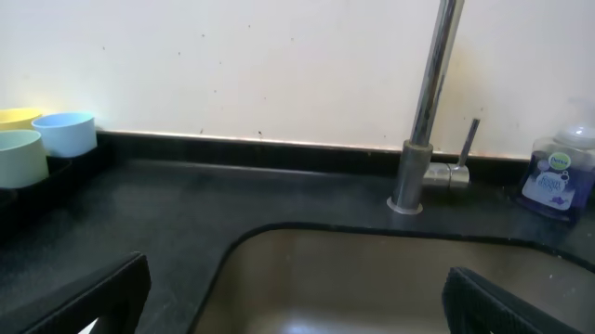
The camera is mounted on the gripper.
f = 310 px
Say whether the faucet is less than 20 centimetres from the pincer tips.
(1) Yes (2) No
(2)
